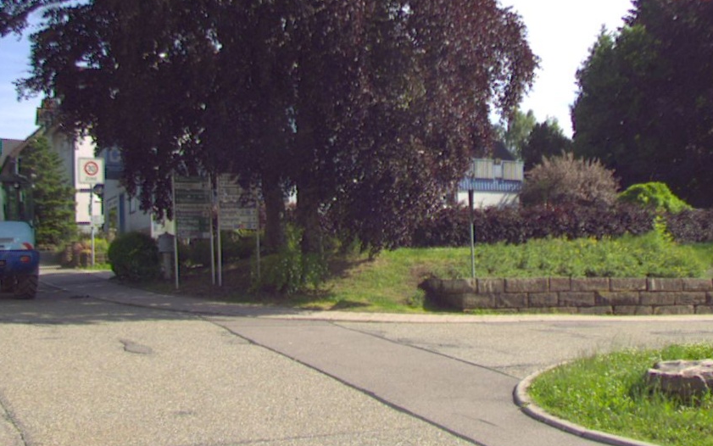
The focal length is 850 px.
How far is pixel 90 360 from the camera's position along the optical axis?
984 centimetres

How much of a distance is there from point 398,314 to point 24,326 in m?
6.97

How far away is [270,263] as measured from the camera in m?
19.5

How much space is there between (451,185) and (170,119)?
702 cm

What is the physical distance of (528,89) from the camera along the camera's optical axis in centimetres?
2128

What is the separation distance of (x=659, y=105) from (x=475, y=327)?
1894 inches

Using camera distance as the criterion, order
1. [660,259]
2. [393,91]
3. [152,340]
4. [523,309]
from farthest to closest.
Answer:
1. [660,259]
2. [523,309]
3. [393,91]
4. [152,340]

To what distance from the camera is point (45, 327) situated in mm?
12959

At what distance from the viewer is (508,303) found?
18.8 meters

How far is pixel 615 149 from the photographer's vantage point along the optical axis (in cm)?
6460

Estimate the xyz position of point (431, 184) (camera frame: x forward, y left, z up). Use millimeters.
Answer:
(17966, -1602, 795)

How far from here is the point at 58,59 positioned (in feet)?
67.2

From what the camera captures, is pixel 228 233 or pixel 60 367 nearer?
pixel 60 367

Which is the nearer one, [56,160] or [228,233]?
[228,233]

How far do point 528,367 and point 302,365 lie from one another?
2603mm

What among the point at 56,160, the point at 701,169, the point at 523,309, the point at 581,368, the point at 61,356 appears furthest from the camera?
the point at 701,169

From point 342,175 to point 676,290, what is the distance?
8.91 metres

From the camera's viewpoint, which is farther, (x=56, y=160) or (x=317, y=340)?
(x=56, y=160)

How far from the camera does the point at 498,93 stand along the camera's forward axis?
22197 mm

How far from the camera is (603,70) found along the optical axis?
6680 cm

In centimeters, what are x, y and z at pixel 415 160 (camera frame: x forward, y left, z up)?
(1781, -124, 126)

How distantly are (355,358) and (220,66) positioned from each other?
31.7 feet

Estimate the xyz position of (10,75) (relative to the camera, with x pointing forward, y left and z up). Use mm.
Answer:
(22182, 9059, 3728)
